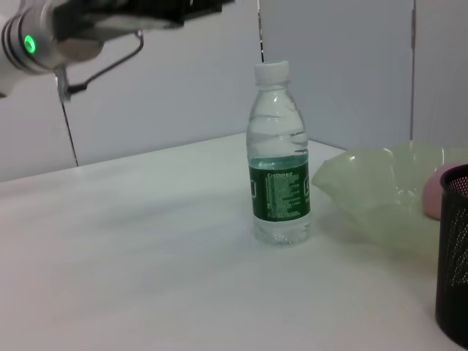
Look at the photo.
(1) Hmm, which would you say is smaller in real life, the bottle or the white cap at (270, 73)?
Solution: The white cap
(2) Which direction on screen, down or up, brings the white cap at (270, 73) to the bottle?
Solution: Down
